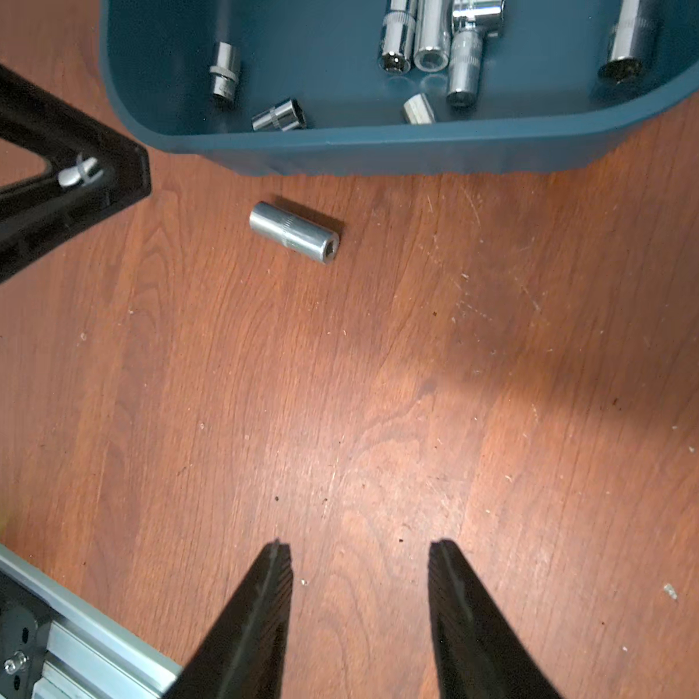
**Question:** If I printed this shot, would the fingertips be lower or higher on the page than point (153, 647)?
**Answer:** higher

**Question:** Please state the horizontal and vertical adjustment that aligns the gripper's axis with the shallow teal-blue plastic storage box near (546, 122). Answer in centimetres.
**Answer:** right by 5.3; up by 9.1

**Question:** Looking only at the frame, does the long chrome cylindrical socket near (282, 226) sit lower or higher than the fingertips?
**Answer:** higher

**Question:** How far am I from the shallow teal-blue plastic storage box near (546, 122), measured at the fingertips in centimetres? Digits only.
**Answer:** 12.9

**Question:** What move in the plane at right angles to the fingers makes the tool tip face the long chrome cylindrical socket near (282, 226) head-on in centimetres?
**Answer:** left by 4.6; up by 4.9

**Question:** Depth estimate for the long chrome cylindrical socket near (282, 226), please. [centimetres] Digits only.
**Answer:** 20.3

